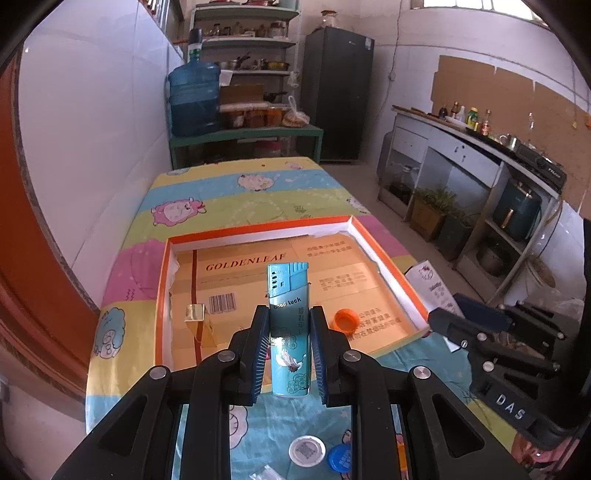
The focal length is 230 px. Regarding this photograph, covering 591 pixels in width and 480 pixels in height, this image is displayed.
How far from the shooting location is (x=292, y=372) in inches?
4.34

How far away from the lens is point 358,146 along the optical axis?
224.4cm

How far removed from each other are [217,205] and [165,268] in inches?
8.31

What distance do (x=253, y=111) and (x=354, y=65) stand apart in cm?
145.5

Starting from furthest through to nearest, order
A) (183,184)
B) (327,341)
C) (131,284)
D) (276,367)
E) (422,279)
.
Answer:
(183,184) → (131,284) → (422,279) → (276,367) → (327,341)

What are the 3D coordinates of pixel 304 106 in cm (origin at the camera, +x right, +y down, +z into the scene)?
(12.9, -149.1, 197.7)

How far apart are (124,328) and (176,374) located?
0.731ft

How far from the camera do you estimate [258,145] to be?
1701 millimetres

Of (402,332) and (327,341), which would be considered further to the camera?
(402,332)

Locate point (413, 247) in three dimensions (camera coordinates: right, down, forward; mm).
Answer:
(749, -36, 1261)

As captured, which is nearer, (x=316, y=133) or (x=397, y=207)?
(x=316, y=133)

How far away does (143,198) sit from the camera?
1.650 feet

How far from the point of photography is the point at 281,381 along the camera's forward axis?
11.0 centimetres

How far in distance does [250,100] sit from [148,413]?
4.389 ft

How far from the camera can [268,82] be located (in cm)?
187.1

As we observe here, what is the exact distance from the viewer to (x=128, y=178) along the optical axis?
40.0 cm

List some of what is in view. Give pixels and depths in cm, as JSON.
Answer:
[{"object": "orange tray", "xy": [258, 226], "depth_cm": 34.0}, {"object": "teal lighter", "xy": [288, 325], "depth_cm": 11.6}]

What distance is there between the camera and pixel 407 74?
4.784ft
